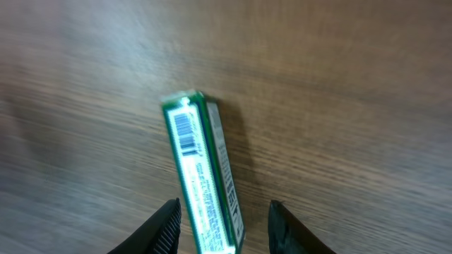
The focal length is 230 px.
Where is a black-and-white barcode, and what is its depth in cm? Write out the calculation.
Position in the image: (184, 126)
Edge pixels: (181, 114), (189, 155)
Apparent size = √((189 − 181)² + (155 − 114)²) = 42 px
Actual size ≈ 2.3 cm
Depth = focal length × actual size ÷ apparent size = 230 × 2.3 ÷ 42 = 12.6 cm
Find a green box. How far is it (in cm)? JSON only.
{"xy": [191, 109], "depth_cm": 12.2}
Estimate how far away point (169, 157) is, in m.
0.16
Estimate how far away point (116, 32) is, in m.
0.16
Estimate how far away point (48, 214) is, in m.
0.18
